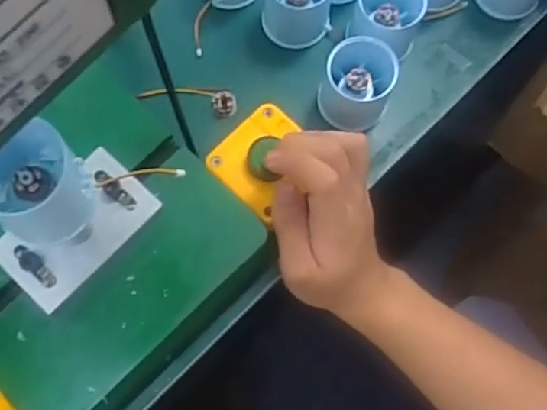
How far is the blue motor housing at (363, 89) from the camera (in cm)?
46.6
